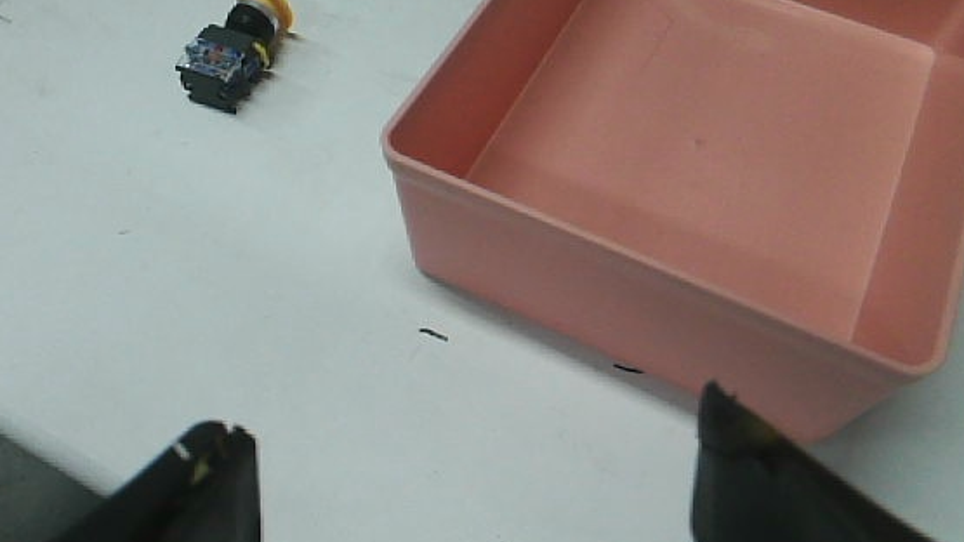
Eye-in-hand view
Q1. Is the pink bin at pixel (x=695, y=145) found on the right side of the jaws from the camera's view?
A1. yes

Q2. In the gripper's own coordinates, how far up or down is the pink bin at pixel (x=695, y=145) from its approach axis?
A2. down 0.051 m

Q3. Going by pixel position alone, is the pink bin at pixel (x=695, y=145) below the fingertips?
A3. no

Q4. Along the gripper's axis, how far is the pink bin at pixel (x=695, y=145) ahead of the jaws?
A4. 0.389 m

